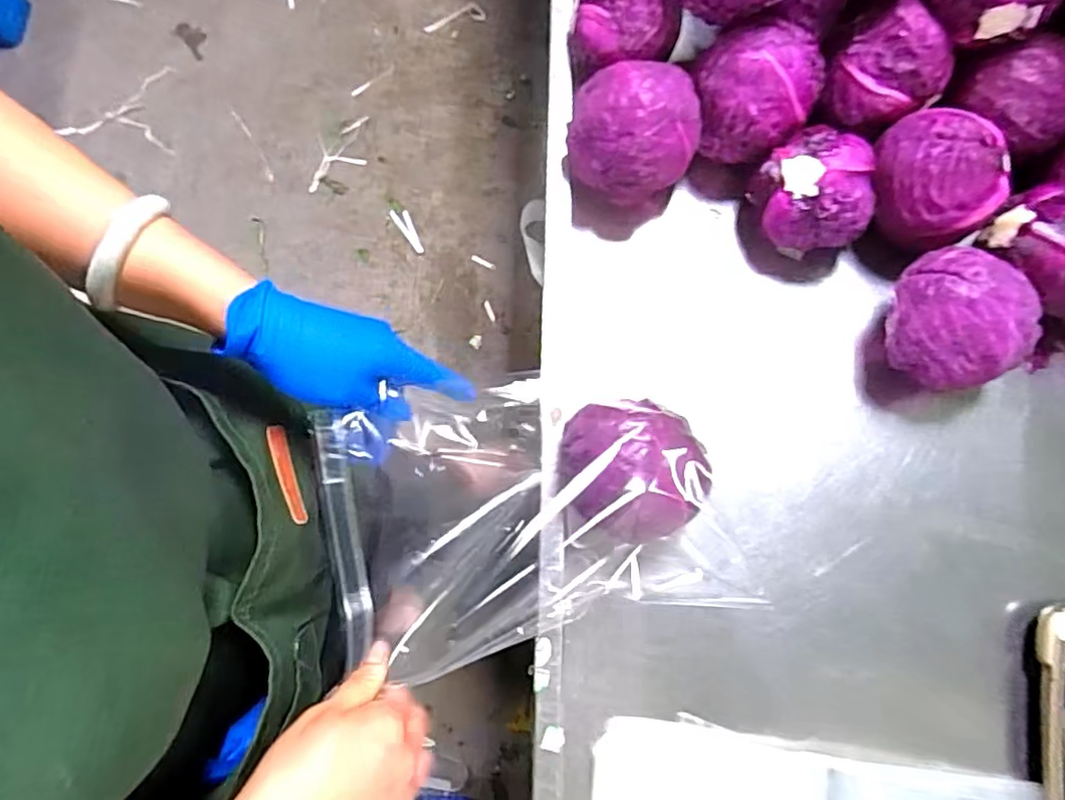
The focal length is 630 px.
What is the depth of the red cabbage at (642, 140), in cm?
55.8
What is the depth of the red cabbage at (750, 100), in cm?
56.0
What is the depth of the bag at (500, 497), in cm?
49.8
